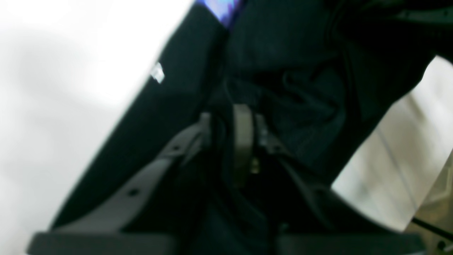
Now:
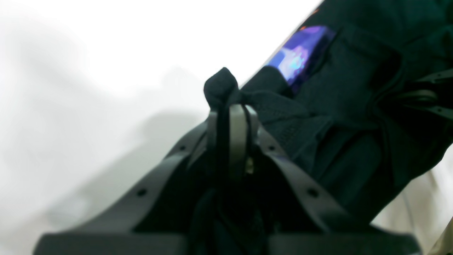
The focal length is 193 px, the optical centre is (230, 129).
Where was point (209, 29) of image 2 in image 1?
out of view
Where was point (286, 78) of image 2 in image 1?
[219, 16]
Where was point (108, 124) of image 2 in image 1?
[22, 108]
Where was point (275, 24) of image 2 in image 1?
out of view
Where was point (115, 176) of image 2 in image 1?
[44, 164]
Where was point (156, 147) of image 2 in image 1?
[84, 125]
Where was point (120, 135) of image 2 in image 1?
[38, 117]
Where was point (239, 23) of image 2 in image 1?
out of view
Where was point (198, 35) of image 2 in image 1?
out of view
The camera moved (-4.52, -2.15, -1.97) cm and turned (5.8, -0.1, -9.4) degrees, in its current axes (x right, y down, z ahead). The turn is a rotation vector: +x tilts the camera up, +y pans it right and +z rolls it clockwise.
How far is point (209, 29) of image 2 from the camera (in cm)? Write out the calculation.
In image 1: out of view, so can't triangulate
Estimated depth ~ 16.4 cm
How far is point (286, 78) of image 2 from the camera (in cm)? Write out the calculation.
In image 1: (219, 16)
Lens distortion: small
Without the rotation = (219, 16) rotated by (-5.8, 0.1, 9.4) degrees = (236, 41)
Shift in x = 236 - 286 = -50 px
Pixels from centre = 236 - 230 = 6 px
Depth = (focal length * move right - pixels from centre * move ahead) / shift = (193 * (-4.52) - 6 * (-1.97)) / (-50) = (-872.36 - (-11.82)) / (-50) = -860.54 / (-50) = 17.2 cm
